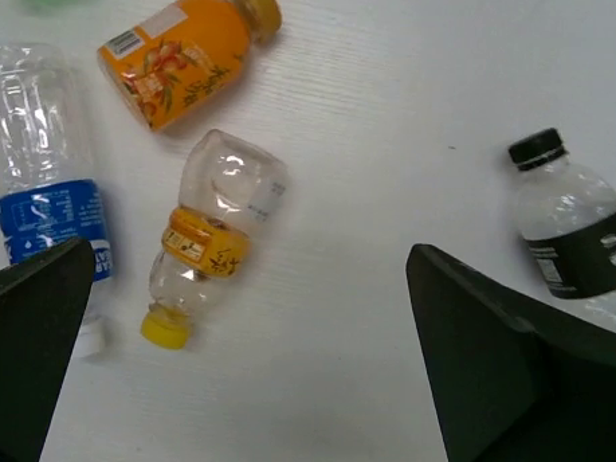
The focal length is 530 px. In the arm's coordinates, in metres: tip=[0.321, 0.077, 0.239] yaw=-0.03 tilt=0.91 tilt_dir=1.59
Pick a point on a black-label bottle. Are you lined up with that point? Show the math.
Black-label bottle: pixel (587, 235)
Where the gripper would land, going straight down: (284, 225)
Gap right in the image ≈ 0.189 m
Gap up in the image ≈ -0.002 m
Image right, in the arm's axes = (cos(yaw), sin(yaw)) = (cos(-0.03), sin(-0.03)) = (1.000, -0.030)
Image up, in the arm's axes = (-sin(yaw), cos(yaw)) = (0.030, 1.000)
Move = gap right × image right + gap up × image up = 0.189 × (1.000, -0.030) + (-0.002) × (0.030, 1.000) = (0.189, -0.008) m
New position = tip + move = (0.321, 0.077) + (0.189, -0.008) = (0.510, 0.069) m
Distance to move = √(0.189² + (-0.008)²) = 0.189 m
Lined up (within 0.02 m)? 0.189 ≥ 0.02, so no
